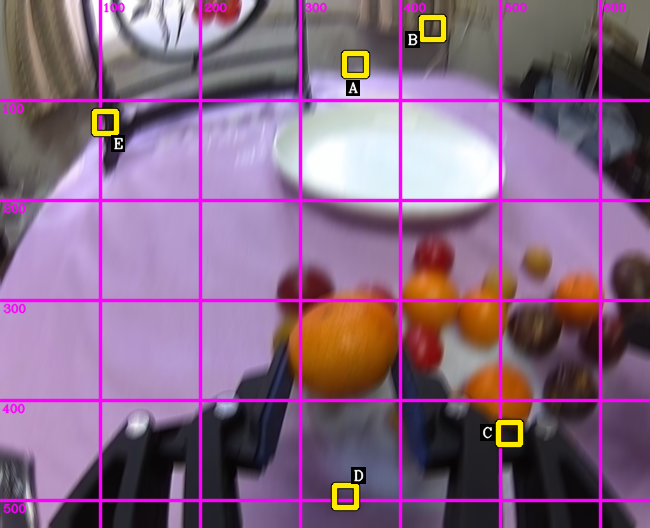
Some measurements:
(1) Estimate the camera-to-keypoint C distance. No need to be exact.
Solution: around 6 cm
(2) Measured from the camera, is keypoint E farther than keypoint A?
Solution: no
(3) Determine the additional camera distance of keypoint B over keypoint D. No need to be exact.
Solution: around 61 cm
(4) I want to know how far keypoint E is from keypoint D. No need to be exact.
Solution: around 58 cm
